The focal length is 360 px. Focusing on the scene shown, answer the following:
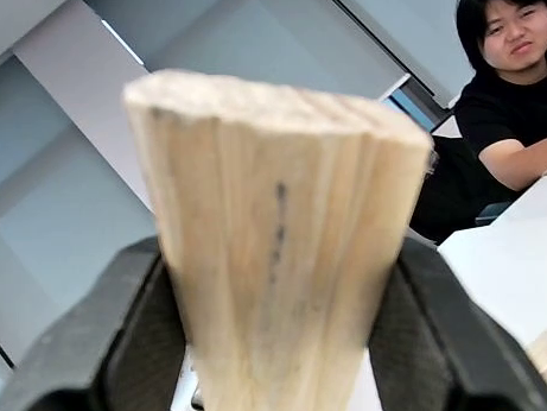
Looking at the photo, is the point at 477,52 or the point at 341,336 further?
the point at 477,52

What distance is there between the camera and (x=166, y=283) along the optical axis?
7.0 cm

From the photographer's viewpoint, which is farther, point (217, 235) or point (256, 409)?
point (256, 409)

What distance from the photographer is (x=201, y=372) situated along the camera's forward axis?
3.33 inches

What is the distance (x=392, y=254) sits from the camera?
0.069 m

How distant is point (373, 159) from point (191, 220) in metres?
0.033

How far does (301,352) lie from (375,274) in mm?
24

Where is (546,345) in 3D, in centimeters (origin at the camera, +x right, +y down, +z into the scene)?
(24.3, 12.5, 32.0)

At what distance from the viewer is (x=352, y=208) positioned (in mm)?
63

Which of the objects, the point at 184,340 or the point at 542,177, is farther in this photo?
the point at 542,177

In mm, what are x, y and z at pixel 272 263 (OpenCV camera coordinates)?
(0, 11, 66)

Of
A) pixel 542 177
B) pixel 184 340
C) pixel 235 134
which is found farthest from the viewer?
pixel 542 177

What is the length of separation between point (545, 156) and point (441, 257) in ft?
2.952

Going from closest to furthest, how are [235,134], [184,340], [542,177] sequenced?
[235,134], [184,340], [542,177]

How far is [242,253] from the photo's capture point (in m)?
0.065

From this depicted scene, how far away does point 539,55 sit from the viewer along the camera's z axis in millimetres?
902

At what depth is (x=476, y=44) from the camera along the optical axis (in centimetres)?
96.4

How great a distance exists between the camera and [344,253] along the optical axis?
0.066m

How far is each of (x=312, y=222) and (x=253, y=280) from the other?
0.016 meters

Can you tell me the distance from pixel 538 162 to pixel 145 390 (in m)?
0.950

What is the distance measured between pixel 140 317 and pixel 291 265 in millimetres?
28

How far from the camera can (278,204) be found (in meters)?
0.061

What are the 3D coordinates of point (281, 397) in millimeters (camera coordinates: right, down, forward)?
(2, 46, 85)
